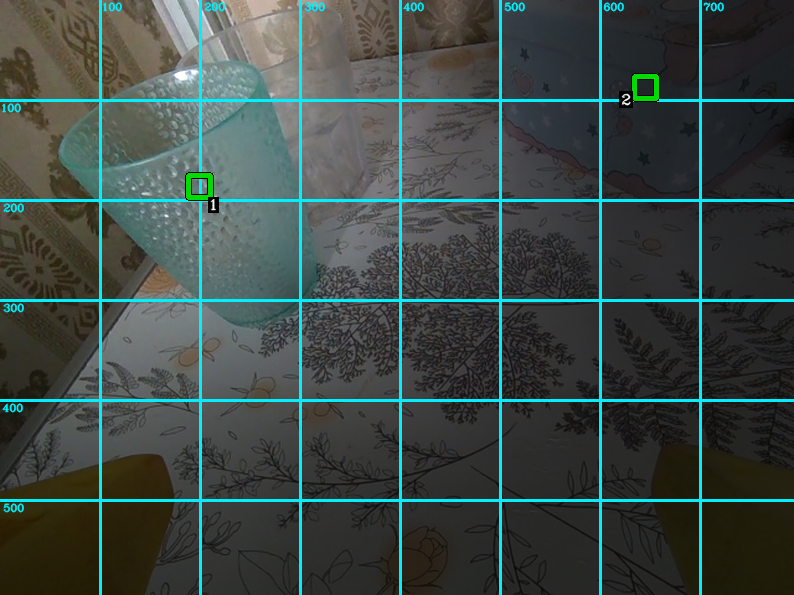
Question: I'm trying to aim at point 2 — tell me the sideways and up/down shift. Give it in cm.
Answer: Right by 9.8 cm, up by 6.4 cm.

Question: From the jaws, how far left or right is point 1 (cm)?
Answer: Left by 7.0 cm.

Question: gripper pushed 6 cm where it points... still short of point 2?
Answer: Yes.

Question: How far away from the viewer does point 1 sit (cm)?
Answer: 16.2 cm.

